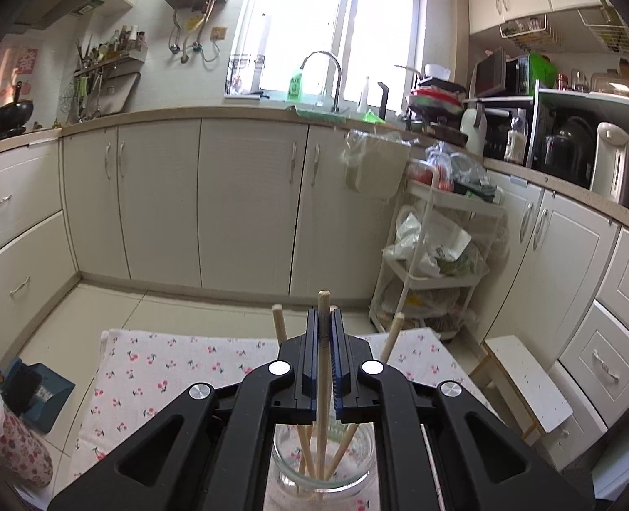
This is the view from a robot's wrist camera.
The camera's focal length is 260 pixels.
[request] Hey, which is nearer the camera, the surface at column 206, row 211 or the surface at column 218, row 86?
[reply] The surface at column 206, row 211 is nearer.
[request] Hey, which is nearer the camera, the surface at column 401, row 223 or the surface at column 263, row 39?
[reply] The surface at column 401, row 223 is nearer.
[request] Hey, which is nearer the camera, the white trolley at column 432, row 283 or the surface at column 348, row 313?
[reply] The white trolley at column 432, row 283 is nearer.
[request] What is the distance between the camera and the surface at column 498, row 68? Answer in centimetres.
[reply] Looks like 77.0 cm.
